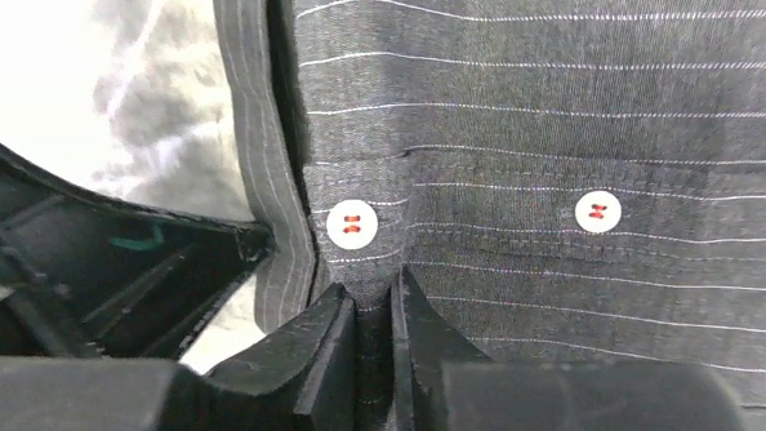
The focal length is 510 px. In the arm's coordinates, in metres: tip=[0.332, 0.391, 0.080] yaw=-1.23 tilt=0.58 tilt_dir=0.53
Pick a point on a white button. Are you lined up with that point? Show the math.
White button: at (351, 222)
Going straight down, the gripper lands at: (377, 277)
Error right in the image ≈ -0.004 m
Error up in the image ≈ 0.022 m
Image right, in the arm's axes = (cos(yaw), sin(yaw)) = (cos(-1.23), sin(-1.23)) = (0.334, -0.942)
Image up, in the arm's axes = (-sin(yaw), cos(yaw)) = (0.942, 0.334)
Move = error right * image right + error up * image up = -0.004 * (0.334, -0.942) + 0.022 * (0.942, 0.334) = (0.019, 0.011) m
Target = tip + move = (0.332, 0.391) + (0.019, 0.011) = (0.351, 0.402) m
Distance to move = sqrt(0.019^2 + 0.011^2) = 0.022 m
Lined up (within 0.02 m)? 0.022 >= 0.02, so no
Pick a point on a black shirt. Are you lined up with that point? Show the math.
Black shirt: at (553, 62)
Going straight down, the gripper lands at: (377, 277)
Error right in the image ≈ 0.049 m
Error up in the image ≈ 0.060 m
Image right, in the arm's axes = (cos(yaw), sin(yaw)) = (cos(-1.23), sin(-1.23)) = (0.334, -0.942)
Image up, in the arm's axes = (-sin(yaw), cos(yaw)) = (0.942, 0.334)
Move = error right * image right + error up * image up = 0.049 * (0.334, -0.942) + 0.060 * (0.942, 0.334) = (0.073, -0.026) m
Target = tip + move = (0.332, 0.391) + (0.073, -0.026) = (0.405, 0.365) m
Distance to move = sqrt(0.073^2 + (-0.026)^2) = 0.077 m
Lined up (within 0.02 m)? 0.077 >= 0.02, so no
